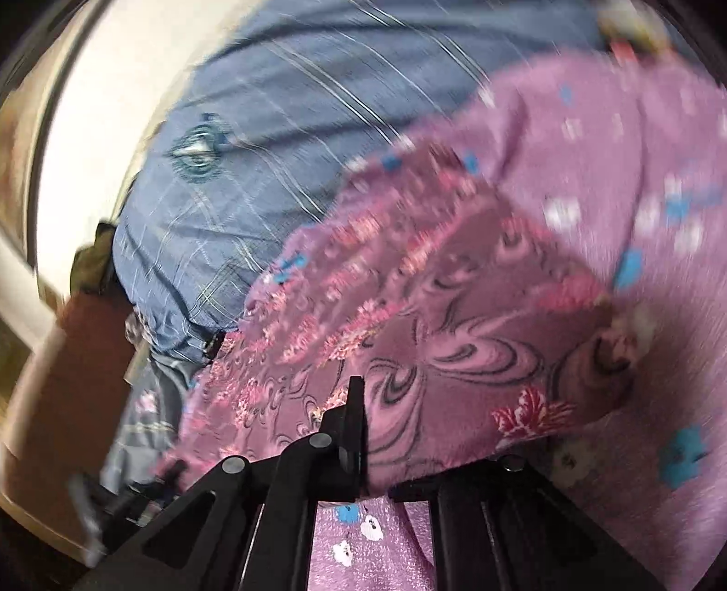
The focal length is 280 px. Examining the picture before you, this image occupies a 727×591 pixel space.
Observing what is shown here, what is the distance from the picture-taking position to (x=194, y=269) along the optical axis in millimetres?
497

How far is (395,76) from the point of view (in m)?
0.287

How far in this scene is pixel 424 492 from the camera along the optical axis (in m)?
0.060

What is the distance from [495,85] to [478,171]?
121mm

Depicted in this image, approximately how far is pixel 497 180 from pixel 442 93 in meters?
0.191

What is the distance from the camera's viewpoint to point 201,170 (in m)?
0.409

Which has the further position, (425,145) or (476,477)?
(425,145)

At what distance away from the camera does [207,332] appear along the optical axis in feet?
1.812

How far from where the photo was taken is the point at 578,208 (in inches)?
4.88

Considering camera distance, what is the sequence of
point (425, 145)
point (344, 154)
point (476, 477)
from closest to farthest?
point (476, 477) → point (425, 145) → point (344, 154)

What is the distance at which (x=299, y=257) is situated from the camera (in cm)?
37.7

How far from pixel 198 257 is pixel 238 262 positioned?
105 millimetres

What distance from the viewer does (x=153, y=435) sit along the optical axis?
401 millimetres

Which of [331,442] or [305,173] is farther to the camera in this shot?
[305,173]

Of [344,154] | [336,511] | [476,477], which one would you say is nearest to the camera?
[476,477]

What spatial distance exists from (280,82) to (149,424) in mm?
683

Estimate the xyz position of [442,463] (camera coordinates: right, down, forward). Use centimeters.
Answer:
(2.1, 4.4, 6.2)

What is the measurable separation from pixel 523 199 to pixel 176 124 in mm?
578

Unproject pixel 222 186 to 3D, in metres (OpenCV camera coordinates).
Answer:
(-0.243, -0.192, 0.417)

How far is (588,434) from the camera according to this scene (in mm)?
69

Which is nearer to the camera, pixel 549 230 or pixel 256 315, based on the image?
pixel 549 230

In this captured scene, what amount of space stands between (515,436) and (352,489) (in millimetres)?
47

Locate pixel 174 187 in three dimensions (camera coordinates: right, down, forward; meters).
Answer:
(-0.371, -0.218, 0.431)
